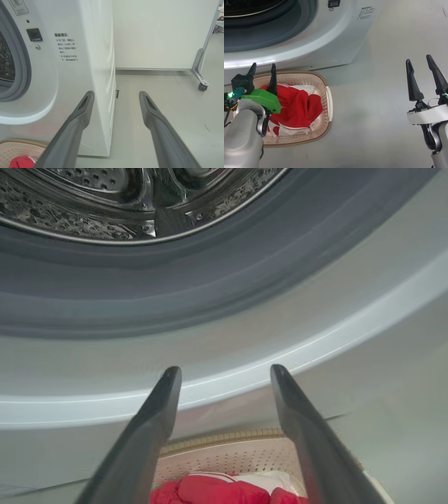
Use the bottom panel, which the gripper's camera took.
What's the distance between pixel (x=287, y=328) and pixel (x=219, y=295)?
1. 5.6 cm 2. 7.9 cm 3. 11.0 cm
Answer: 1.
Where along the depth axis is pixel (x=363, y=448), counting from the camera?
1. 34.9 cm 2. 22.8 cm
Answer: 1.
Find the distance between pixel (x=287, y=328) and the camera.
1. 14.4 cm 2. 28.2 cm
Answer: 1.
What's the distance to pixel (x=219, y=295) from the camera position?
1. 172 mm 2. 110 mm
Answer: 2.
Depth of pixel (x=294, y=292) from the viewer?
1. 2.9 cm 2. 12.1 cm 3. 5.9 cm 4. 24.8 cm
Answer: 2.
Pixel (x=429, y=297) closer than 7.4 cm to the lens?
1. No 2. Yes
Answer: 1.
